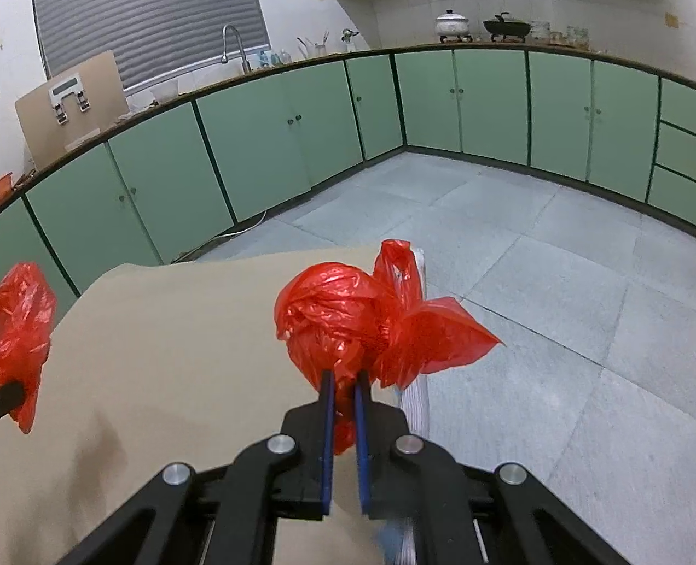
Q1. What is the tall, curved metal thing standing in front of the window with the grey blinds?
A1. It is a kitchen faucet.

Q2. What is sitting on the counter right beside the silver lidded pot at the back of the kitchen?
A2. A black pan with a lid is next to the silver pot.

Q3. the depth at the smaller knotted red bag at pixel (337, 318)?
A3. About 12.6 cm.

Q4. How far are the smaller knotted red bag at pixel (337, 318) and pixel (420, 103) from each other?
A4. About 223.8 cm.

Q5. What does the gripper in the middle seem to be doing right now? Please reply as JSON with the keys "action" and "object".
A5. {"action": "holding", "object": "red plastic bag"}

Q6. Estimate the distance from the camera to pixel (286, 238).
A6. About 153.8 cm.

